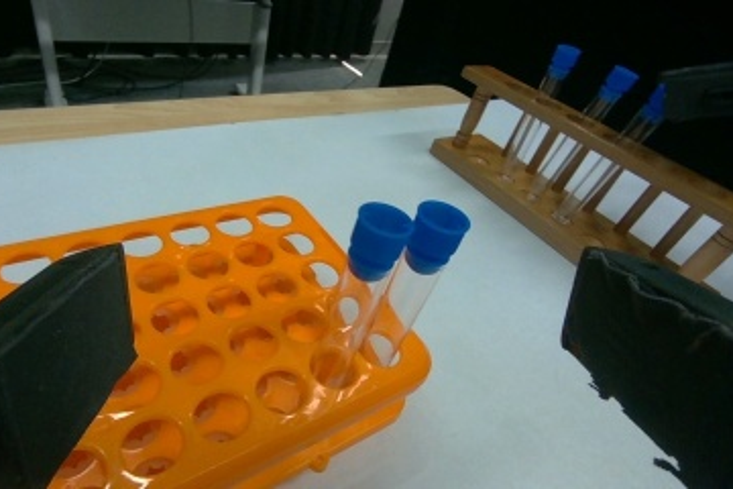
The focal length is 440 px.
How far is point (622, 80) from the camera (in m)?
0.296
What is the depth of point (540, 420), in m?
0.223
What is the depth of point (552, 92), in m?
0.339
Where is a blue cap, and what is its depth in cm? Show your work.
Location: (440, 223)
Edges: (417, 269), (449, 205)
Span in pixels = √((449 - 417)² + (269 - 205)²) = 72 px
Real span ≈ 2.2 cm
Depth = focal length × real span / span in pixels = 440 × 2.2 / 72 = 13.4 cm
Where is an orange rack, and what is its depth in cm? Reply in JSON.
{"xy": [220, 416], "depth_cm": 14.8}
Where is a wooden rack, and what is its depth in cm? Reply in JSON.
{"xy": [469, 153], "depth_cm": 41.2}
